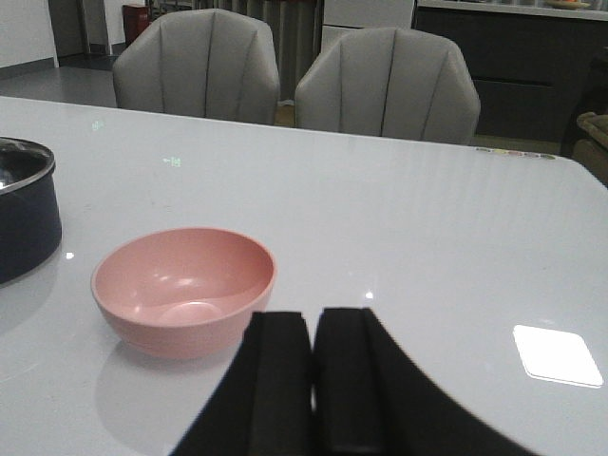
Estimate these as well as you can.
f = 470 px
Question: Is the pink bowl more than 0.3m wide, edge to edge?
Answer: No.

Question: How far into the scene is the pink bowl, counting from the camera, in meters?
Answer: It's roughly 0.404m from the lens.

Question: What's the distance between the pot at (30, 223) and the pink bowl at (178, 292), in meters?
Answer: Best guess: 0.144m.

